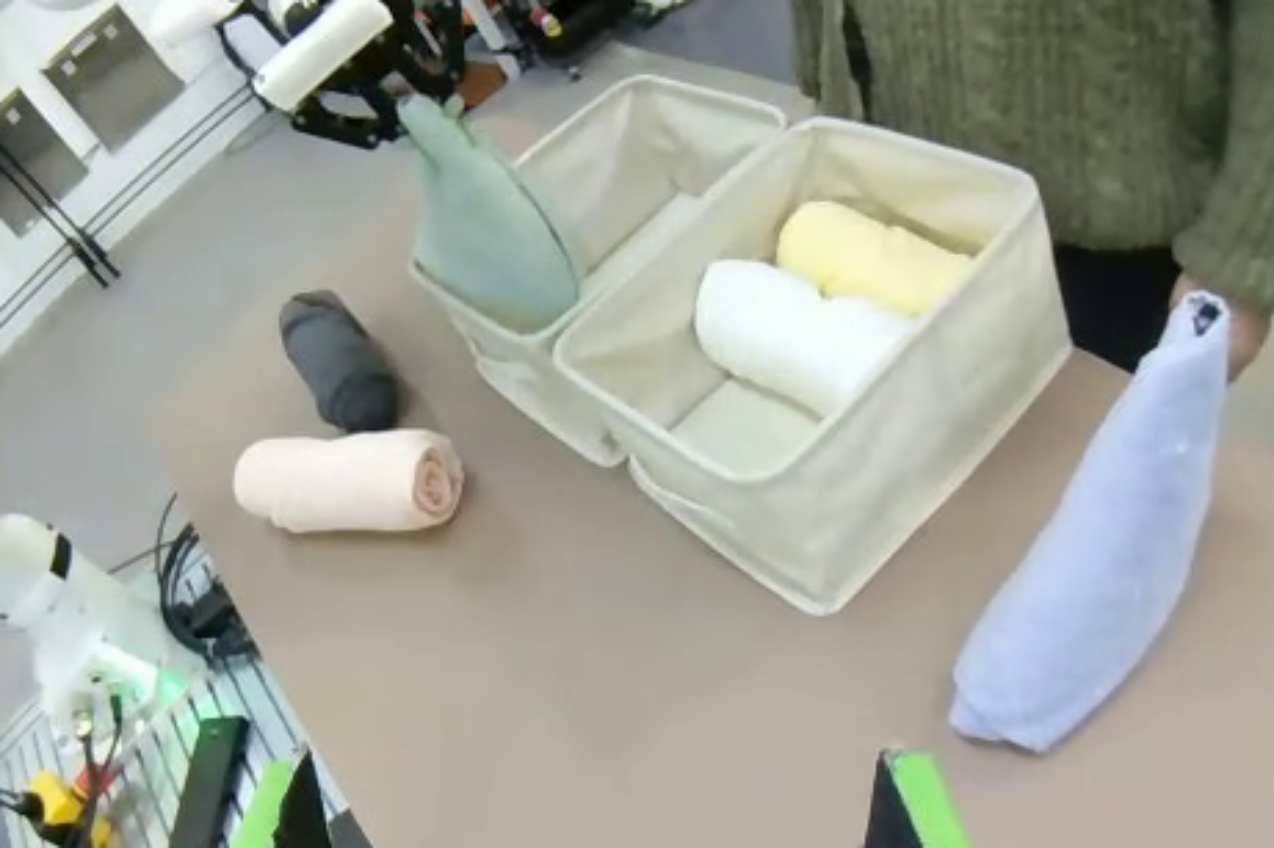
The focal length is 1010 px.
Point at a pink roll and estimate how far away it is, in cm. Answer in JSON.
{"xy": [393, 482], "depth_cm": 76.8}
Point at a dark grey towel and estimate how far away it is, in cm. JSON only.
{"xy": [344, 365], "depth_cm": 89.0}
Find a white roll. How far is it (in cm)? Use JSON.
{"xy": [791, 343], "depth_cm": 66.5}
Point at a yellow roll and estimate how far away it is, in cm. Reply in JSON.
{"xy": [841, 249], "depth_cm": 69.0}
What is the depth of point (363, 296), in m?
1.091
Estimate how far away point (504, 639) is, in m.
0.723
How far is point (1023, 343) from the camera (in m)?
0.606
